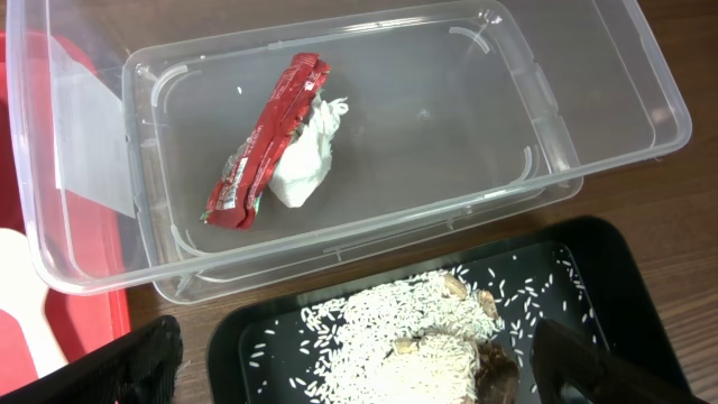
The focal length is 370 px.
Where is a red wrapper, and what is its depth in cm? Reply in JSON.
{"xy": [230, 212], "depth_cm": 20.9}
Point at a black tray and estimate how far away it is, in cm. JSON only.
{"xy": [579, 248], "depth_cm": 26.3}
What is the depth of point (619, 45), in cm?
21.2
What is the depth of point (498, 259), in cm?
26.0
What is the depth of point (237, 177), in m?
0.215
